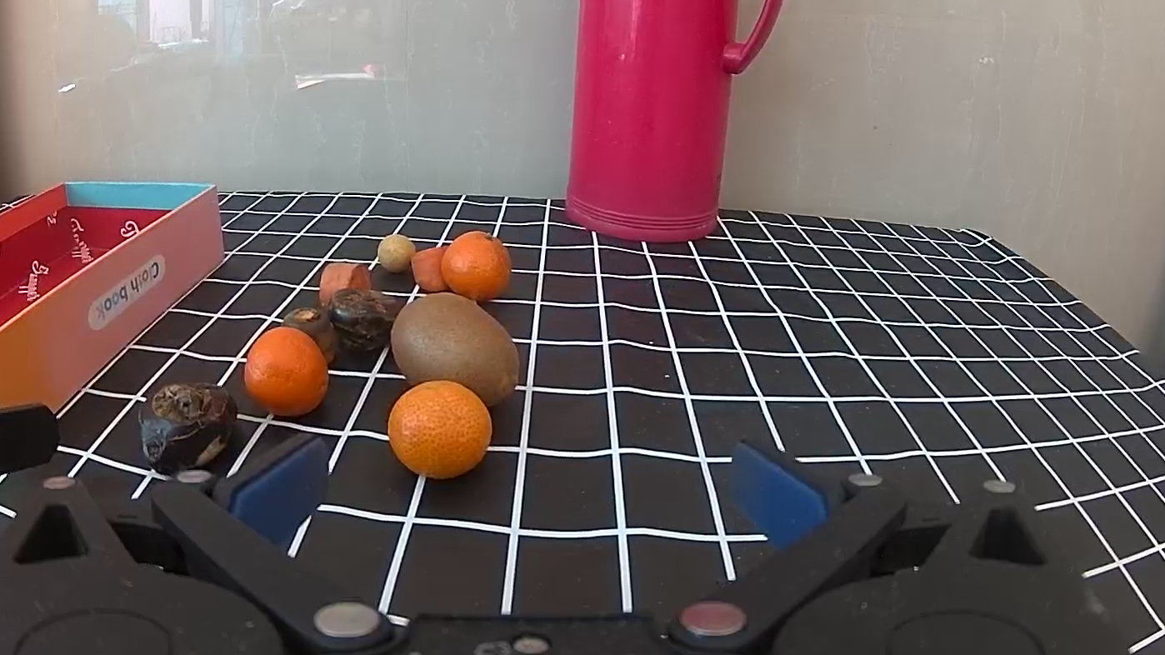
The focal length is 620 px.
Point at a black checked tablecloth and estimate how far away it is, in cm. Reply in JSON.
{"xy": [797, 363], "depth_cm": 33.1}
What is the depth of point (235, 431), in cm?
25.2
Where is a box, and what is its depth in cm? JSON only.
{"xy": [47, 305], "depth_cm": 23.5}
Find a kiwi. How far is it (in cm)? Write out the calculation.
Pixel: (456, 348)
Edges: (393, 327), (519, 364)
Apparent size = √((519 − 393)² + (364 − 327)²) = 131 px
True size ≈ 6.0 cm
Depth = focal length × true size ÷ apparent size = 620 × 6.0 ÷ 131 = 28.4 cm
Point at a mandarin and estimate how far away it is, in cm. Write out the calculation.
Pixel: (439, 427)
Edges: (387, 430), (492, 430)
Apparent size = 492 − 387 = 105 px
True size ≈ 4.1 cm
Depth = focal length × true size ÷ apparent size = 620 × 4.1 ÷ 105 = 24.2 cm
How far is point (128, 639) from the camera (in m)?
0.04
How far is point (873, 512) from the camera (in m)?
0.07
